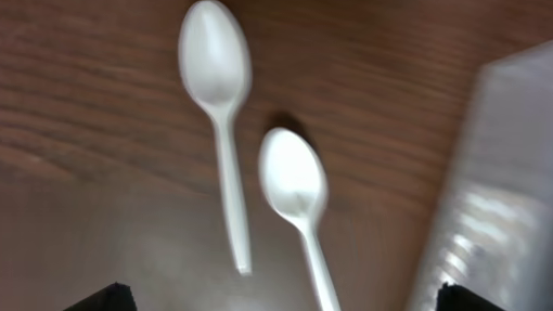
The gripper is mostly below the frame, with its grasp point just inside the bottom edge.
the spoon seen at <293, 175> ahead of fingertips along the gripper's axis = 132 millimeters
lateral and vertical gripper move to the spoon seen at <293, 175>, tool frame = right 7 millimeters, then down 24 millimeters
